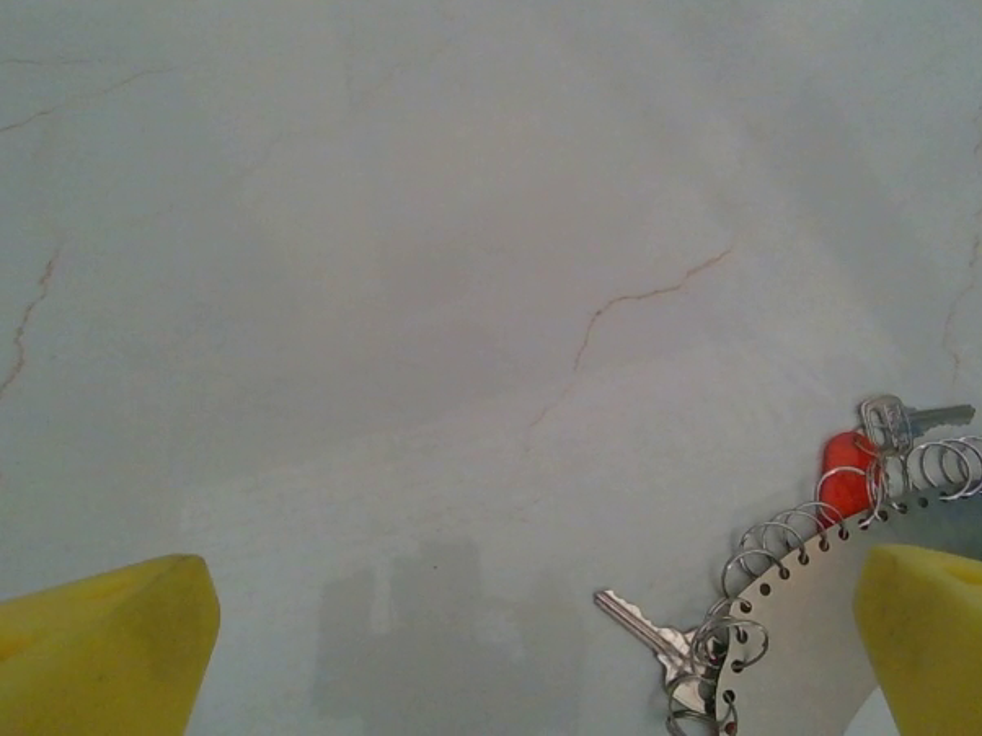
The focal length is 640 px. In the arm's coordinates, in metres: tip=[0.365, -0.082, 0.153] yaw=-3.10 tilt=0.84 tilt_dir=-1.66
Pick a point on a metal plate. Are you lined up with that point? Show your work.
Metal plate: pixel (813, 679)
Going straight down, the gripper lands at: (478, 593)
Offset right in the image: about 0.117 m
Offset up in the image: about -0.029 m
Image right, in the arm's axes = (cos(yaw), sin(yaw)) = (cos(-3.10), sin(-3.10)) = (-0.999, -0.042)
Image up, in the arm's axes = (-sin(yaw), cos(yaw)) = (0.042, -0.999)
Move = offset right * image right + offset up * image up = 0.117 * (-0.999, -0.042) + (-0.029) * (0.042, -0.999) = (-0.118, 0.024) m
Goal = tip + move = (0.365, -0.082) + (-0.118, 0.024) = (0.247, -0.058) m
Length of the move = sqrt((-0.118)^2 + 0.024^2) = 0.120 m
Lined up (within 0.02 m)? 0.120 >= 0.02, so no
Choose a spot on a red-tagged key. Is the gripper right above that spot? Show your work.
Red-tagged key: pixel (850, 449)
Going straight down, the gripper lands at: (478, 593)
Offset right in the image: about 0.145 m
Offset up in the image: about 0.052 m
Image right, in the arm's axes = (cos(yaw), sin(yaw)) = (cos(-3.10), sin(-3.10)) = (-0.999, -0.042)
Image up, in the arm's axes = (-sin(yaw), cos(yaw)) = (0.042, -0.999)
Move = offset right * image right + offset up * image up = 0.145 * (-0.999, -0.042) + 0.052 * (0.042, -0.999) = (-0.143, -0.058) m
Goal = tip + move = (0.365, -0.082) + (-0.143, -0.058) = (0.222, -0.140) m
Length of the move = sqrt((-0.143)^2 + (-0.058)^2) = 0.154 m
Lined up (within 0.02 m)? 0.154 >= 0.02, so no
